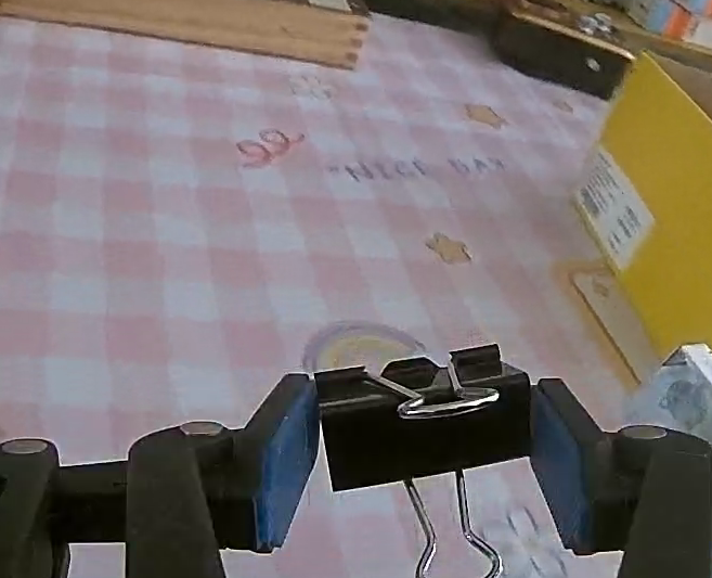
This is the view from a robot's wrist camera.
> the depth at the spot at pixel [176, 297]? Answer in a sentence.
The camera's distance to the spot at pixel [176, 297] comes out to 0.366 meters.
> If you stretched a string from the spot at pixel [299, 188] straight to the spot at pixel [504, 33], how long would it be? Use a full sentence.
The straight-line distance between the spot at pixel [299, 188] and the spot at pixel [504, 33] is 0.339 meters.
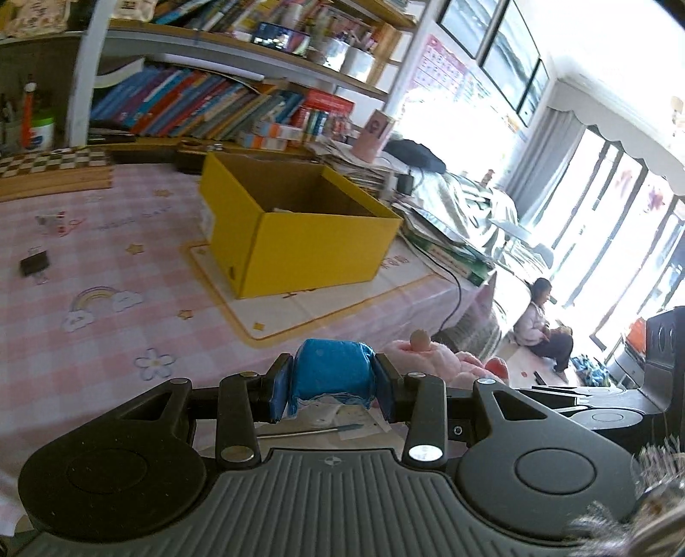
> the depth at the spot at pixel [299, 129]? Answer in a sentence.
The camera's distance to the spot at pixel [299, 129] comes out to 0.899 meters.
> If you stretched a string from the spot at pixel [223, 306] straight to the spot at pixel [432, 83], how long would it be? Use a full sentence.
The straight-line distance between the spot at pixel [223, 306] and the spot at pixel [432, 83] is 1.740 meters.
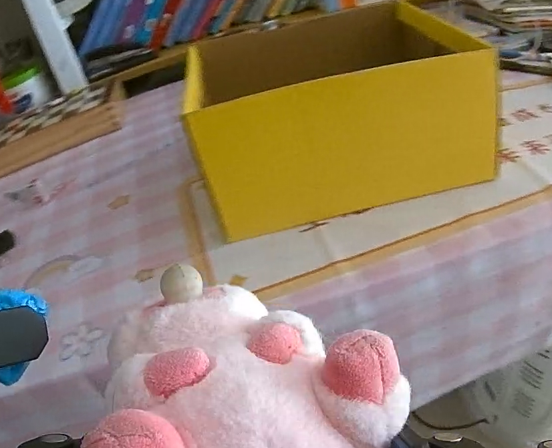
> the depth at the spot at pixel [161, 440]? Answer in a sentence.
The camera's distance to the spot at pixel [161, 440] comes out to 0.084 meters.
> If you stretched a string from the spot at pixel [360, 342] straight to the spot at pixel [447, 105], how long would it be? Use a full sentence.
The straight-line distance between the spot at pixel [360, 342] and the spot at pixel [447, 105] is 0.299 meters.
